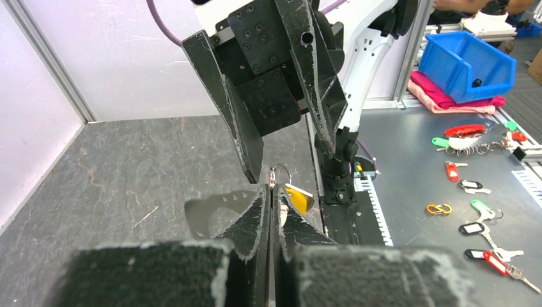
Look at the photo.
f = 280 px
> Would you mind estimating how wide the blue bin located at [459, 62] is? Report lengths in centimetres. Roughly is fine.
~26cm
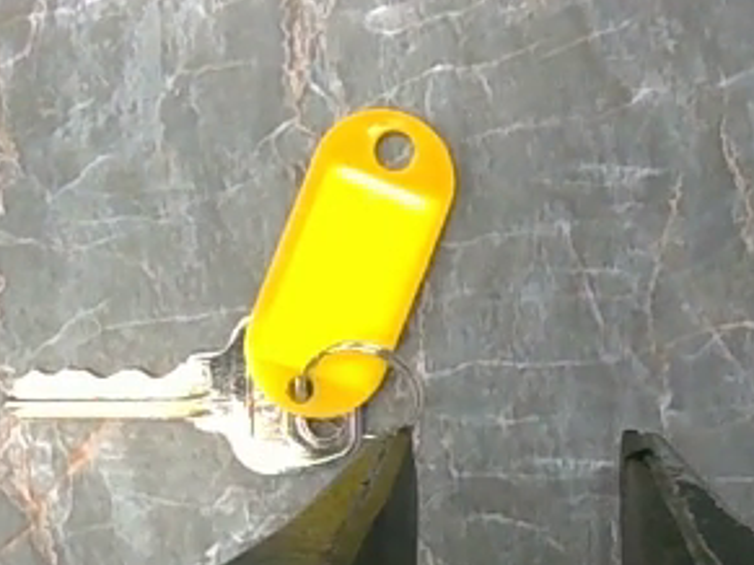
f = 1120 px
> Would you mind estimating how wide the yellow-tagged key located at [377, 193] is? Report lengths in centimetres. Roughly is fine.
~2cm
